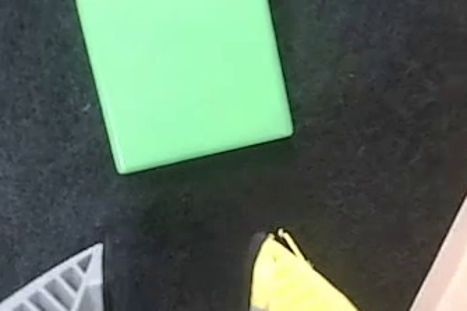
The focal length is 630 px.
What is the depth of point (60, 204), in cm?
13.5
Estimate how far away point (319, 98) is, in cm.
13.1
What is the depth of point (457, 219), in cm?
13.5
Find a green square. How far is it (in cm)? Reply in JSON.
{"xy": [184, 62], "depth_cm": 11.9}
